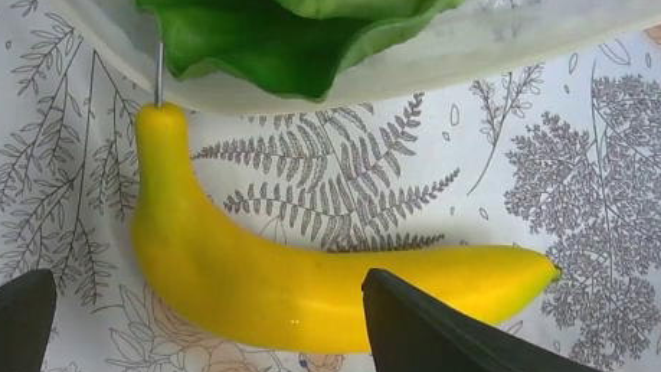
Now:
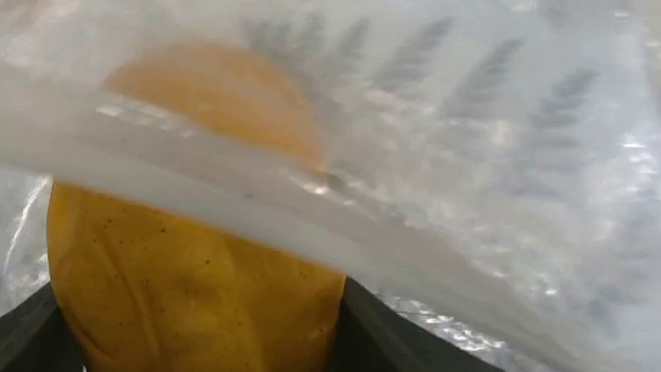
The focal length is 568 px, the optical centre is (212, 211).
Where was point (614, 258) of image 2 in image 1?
[402, 125]
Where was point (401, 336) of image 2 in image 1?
on the gripper
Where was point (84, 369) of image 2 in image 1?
on the gripper
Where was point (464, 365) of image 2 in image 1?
on the gripper
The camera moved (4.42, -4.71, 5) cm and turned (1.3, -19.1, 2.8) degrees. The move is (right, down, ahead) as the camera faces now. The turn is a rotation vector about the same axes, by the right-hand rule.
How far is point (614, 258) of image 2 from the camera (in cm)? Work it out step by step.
In image 1: (402, 125)
Lens distortion: small
With the camera's turn undone = (402, 125) rotated by (-1.3, 19.1, -2.8) degrees = (642, 107)
Disparity in y = 107 − 258 = -151 px
Pixels from centre = 107 − 211 = -104 px
Depth = (focal length × move down − pixels from centre × move ahead) ÷ disparity = (568 × (-4.71) − (-104) × 5) ÷ (-151) = (-2675.28 − (-520)) ÷ (-151) = -2155.28 ÷ (-151) = 14.3 cm
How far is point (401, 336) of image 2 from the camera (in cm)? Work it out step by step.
In image 1: it moves with the camera, so can't triangulate
Depth ≈ 9.6 cm
